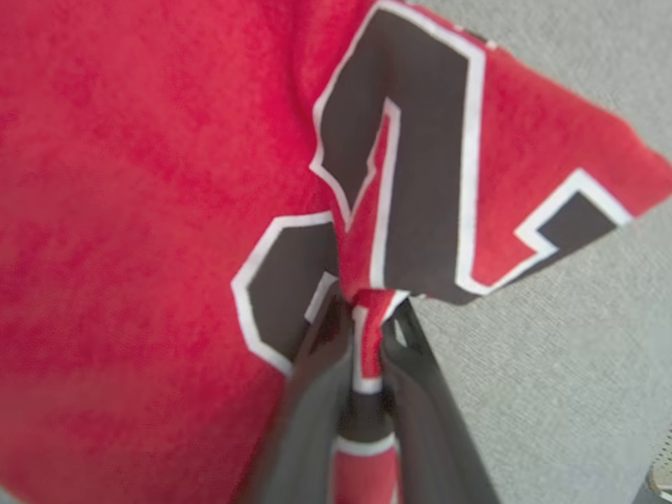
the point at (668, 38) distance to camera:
182 mm
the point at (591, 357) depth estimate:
186 mm
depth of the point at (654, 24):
177 mm
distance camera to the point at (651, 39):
178 mm
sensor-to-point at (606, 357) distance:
189 mm
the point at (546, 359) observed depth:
176 mm
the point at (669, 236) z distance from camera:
197 mm
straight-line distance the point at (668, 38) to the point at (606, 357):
151 mm
